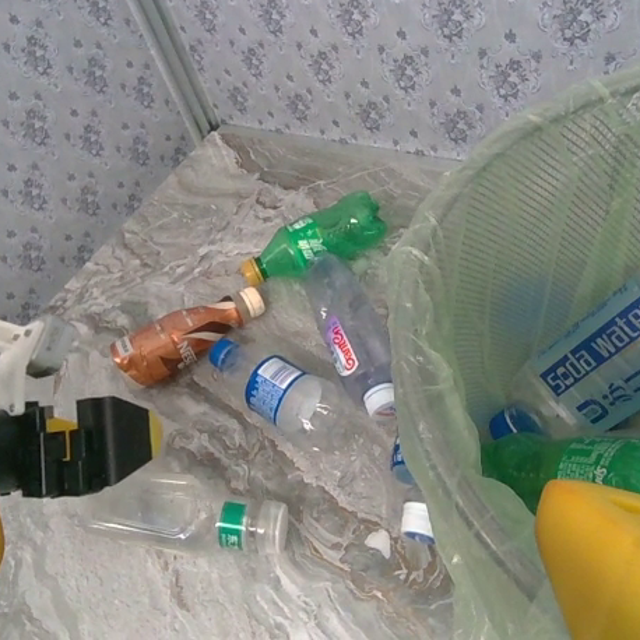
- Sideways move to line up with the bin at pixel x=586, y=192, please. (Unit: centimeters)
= 16.3 to the right
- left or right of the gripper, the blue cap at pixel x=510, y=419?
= right
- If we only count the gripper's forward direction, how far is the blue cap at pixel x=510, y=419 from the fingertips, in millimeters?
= 226
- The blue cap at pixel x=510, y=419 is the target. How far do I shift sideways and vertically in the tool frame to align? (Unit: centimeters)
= 16.5 to the right, 15.2 down
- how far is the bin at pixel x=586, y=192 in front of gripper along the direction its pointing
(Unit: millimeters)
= 202
